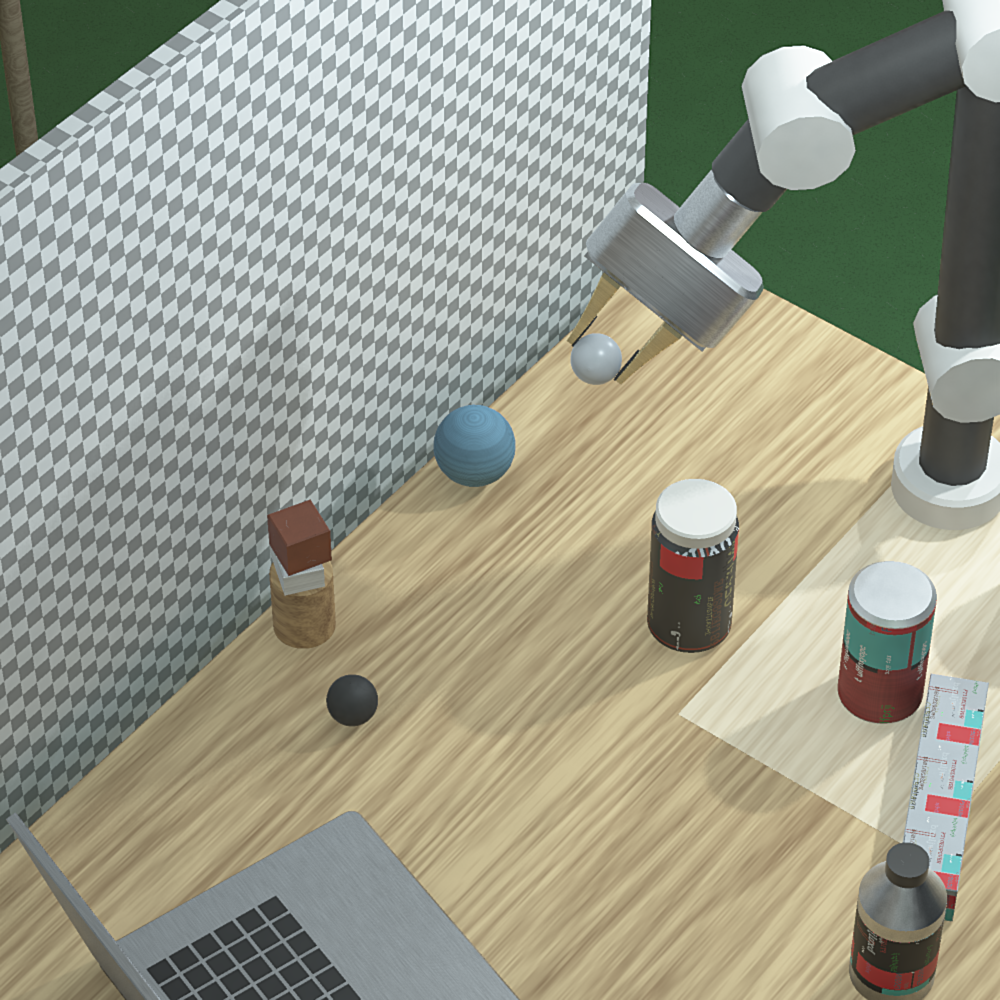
Distance of the ball at (x=596, y=359) from the lens in feet? approx. 8.7 ft
From where this photo was taken, how far away is the box at (x=946, y=776) in feet? approx. 8.4 ft
Find the distance between the spot at pixel (x=863, y=140) and the camera. Answer in feet. approx. 14.2 ft
Measure the cylinder at (x=303, y=612) to the spot at pixel (x=409, y=901), straight line. Answer in feet. approx. 0.9 ft
Can you tell how far the jar at (x=692, y=566) is from the camera in feet? approx. 8.6 ft
camera to the cylinder at (x=303, y=612) distance pls
Answer in feet. approx. 8.8 ft
How much distance separates the camera from the spot at pixel (x=654, y=566) in feet? approx. 8.7 ft
From the camera, how far is the spot at pixel (x=671, y=510) in feet? approx. 8.6 ft
